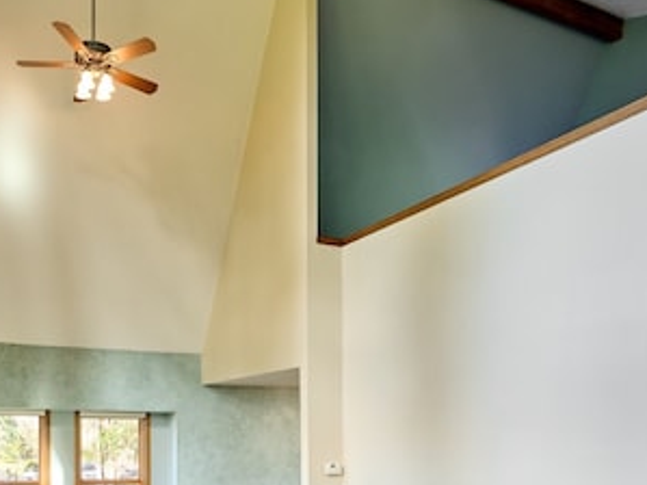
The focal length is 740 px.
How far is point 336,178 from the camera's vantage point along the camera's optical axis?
7.69 meters

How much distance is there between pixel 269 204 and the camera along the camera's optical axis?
733 centimetres

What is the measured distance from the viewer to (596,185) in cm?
496

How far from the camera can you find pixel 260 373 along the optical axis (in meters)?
7.32

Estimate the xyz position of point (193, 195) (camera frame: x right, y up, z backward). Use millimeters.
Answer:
(-1338, 467, -7579)

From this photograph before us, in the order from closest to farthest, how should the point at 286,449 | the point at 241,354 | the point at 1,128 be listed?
the point at 1,128
the point at 241,354
the point at 286,449

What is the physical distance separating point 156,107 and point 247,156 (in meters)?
1.15

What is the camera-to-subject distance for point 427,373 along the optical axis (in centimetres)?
598

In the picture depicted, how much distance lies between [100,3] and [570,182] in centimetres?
400

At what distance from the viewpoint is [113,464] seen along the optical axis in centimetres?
808

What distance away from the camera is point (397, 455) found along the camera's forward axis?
6.14 metres

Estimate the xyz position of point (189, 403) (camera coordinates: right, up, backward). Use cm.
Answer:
(-156, -187, -838)

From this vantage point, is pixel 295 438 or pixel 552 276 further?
pixel 295 438

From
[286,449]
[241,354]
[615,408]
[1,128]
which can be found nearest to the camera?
[615,408]

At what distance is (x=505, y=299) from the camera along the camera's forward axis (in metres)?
5.45

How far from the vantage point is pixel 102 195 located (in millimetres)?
7046

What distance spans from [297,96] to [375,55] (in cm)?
120

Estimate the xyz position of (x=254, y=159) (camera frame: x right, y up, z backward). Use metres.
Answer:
(-0.72, 0.81, -7.59)

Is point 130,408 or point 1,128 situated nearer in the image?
point 1,128

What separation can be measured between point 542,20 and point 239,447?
5.69 metres

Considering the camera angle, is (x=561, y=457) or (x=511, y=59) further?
(x=511, y=59)

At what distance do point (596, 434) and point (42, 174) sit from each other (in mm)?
4938

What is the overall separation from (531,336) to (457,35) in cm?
401
